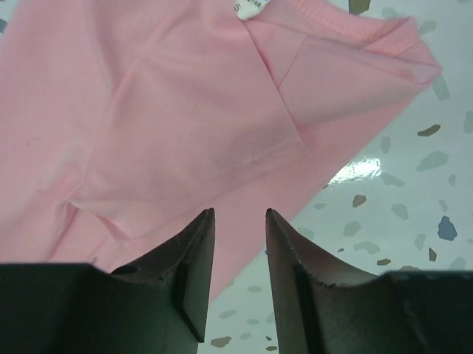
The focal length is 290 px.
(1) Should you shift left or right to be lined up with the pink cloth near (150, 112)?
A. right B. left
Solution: B.
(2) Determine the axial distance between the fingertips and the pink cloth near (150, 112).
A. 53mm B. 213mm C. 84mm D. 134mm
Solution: C.
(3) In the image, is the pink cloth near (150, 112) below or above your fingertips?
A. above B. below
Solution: A.
